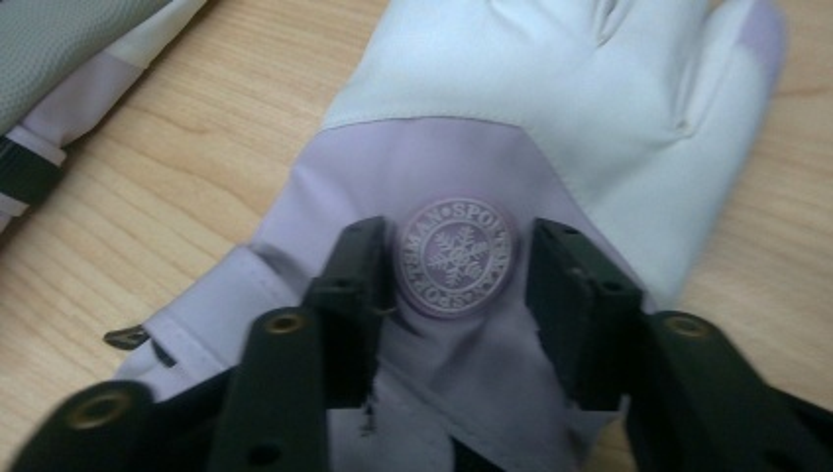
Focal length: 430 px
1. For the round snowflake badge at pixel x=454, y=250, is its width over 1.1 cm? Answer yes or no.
Yes.
